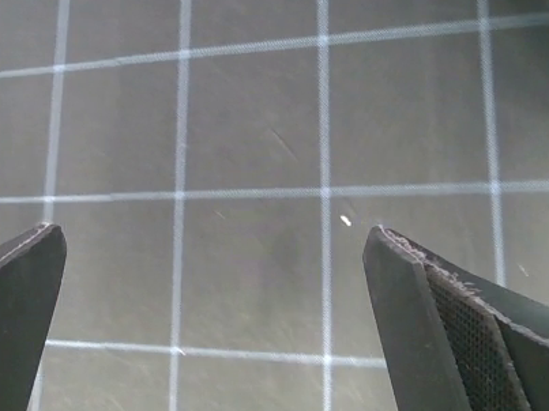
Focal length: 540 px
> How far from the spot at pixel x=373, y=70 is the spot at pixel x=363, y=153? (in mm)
approx. 58 millimetres
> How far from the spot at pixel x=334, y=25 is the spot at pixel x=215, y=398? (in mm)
approx. 269 millimetres
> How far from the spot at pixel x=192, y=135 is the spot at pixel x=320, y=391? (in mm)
approx. 194 millimetres
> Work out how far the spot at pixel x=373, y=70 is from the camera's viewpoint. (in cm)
approx. 36.6 centimetres
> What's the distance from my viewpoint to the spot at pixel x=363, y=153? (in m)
approx. 0.361 metres
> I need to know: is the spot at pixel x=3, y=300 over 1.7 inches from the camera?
yes
